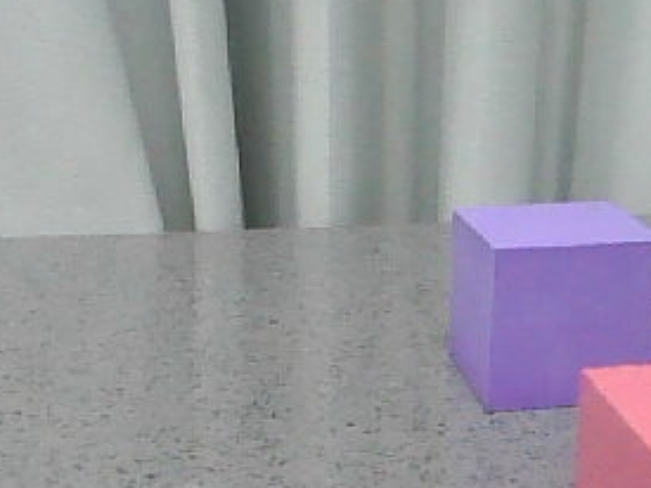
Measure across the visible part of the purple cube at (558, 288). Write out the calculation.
Real size ~ 7.7 cm
Endpoints: (558, 204), (558, 406)
Size in the image = 406 - 204 = 202 px
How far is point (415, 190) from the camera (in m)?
0.692
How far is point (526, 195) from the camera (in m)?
0.681
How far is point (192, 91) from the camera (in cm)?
62.7
